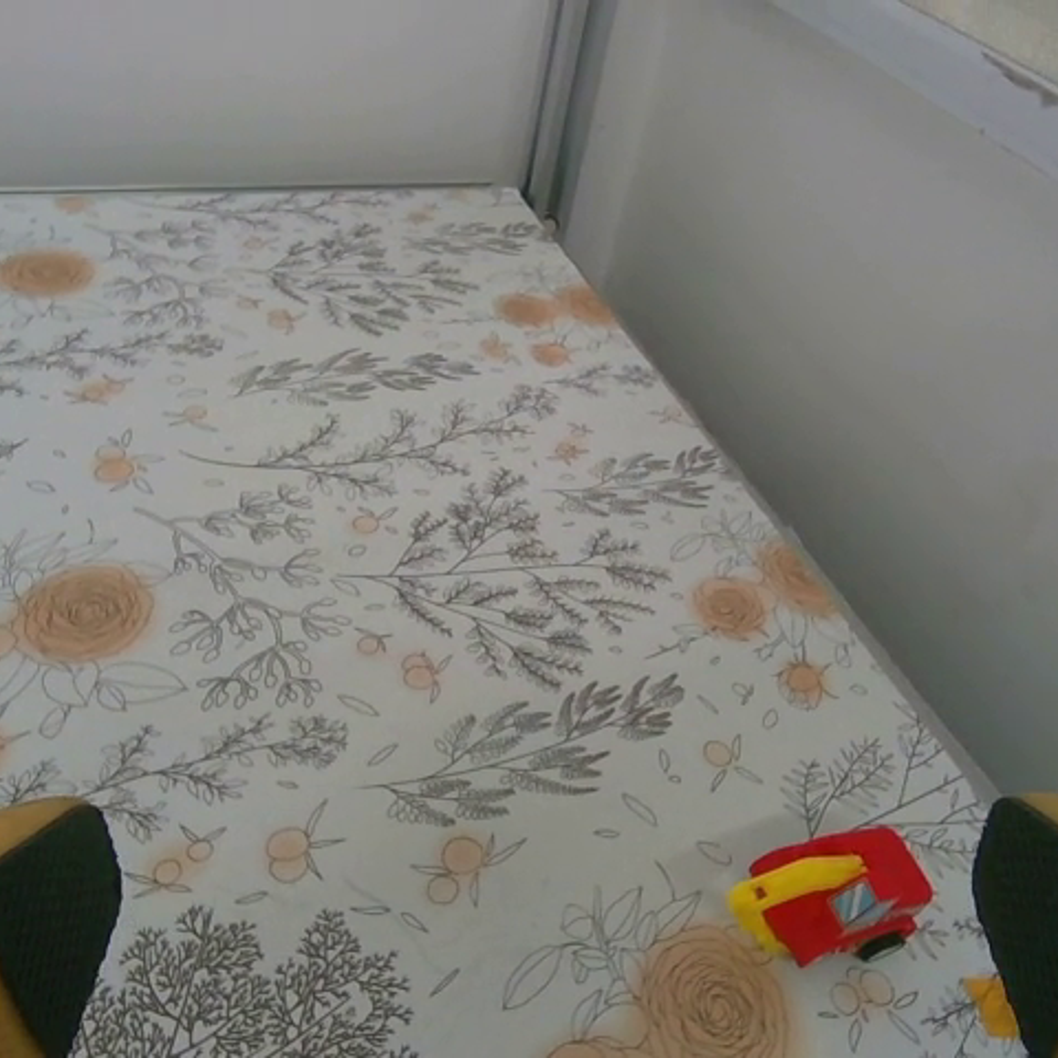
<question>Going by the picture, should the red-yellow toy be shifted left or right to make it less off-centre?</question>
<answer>left</answer>
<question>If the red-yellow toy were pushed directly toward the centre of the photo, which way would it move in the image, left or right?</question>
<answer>left</answer>
